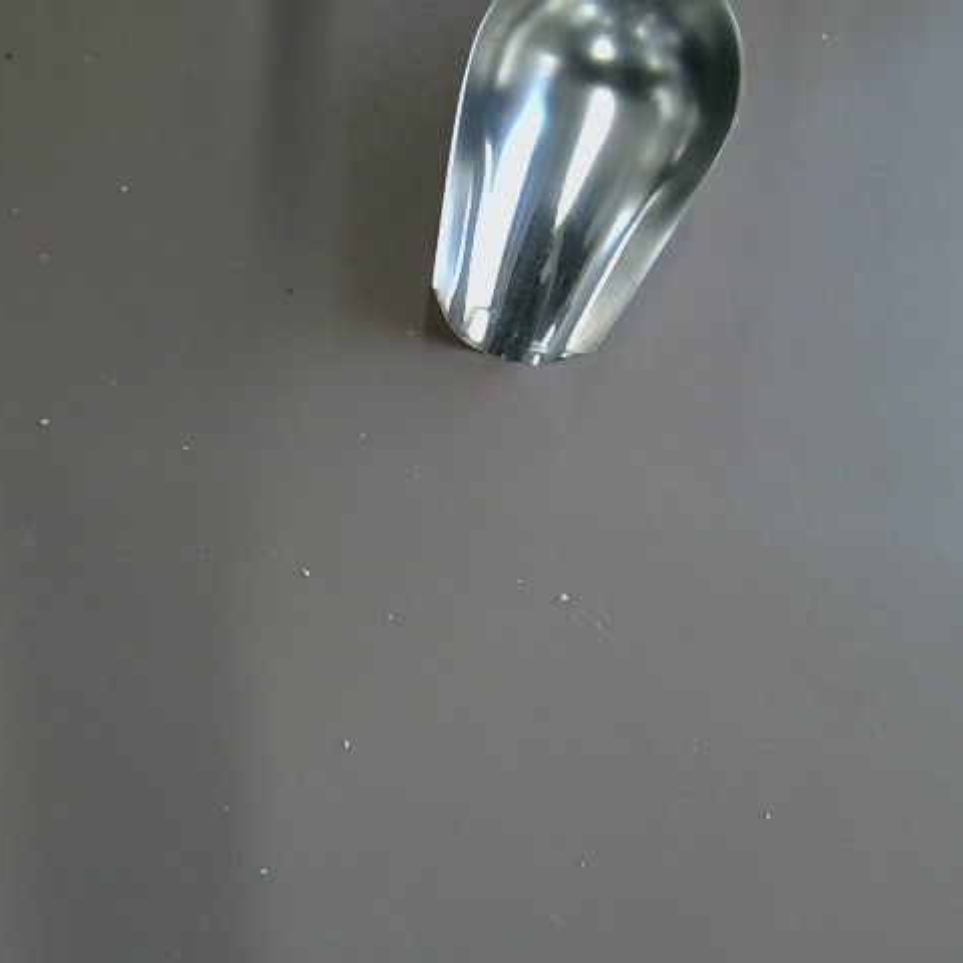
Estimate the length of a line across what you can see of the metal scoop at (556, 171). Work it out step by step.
Physical span ≈ 9.0 cm
Endpoints: (452, 156), (692, 192)
Span in pixels = √((692 - 452)² + (192 - 156)²) = 243 px
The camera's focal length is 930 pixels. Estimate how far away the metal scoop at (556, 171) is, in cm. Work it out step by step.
Depth = focal length × physical span / span in pixels = 930 × 9.0 / 243 = 34.4 cm
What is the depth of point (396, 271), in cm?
36.4
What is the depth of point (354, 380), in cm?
36.3
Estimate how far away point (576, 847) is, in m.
0.367
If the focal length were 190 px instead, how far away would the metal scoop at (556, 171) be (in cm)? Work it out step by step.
Depth = focal length × physical span / span in pixels = 190 × 9.0 / 243 = 7.0 cm
